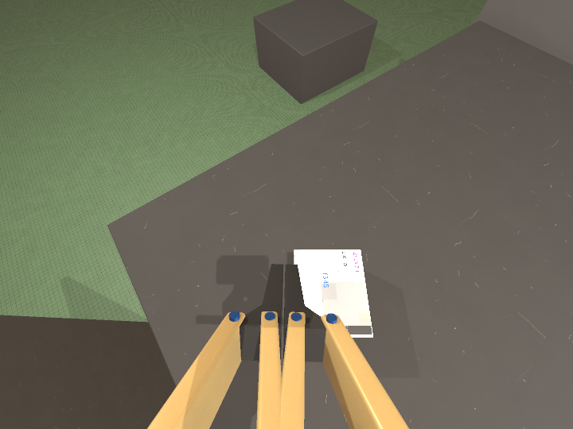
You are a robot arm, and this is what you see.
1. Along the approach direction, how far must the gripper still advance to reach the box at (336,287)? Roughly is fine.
13 centimetres
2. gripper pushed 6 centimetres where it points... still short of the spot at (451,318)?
Yes
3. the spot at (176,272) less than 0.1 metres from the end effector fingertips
No
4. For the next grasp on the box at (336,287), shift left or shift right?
Right
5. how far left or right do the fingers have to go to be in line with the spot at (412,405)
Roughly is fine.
Right: 17 centimetres
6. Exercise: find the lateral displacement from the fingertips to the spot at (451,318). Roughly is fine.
Right: 25 centimetres
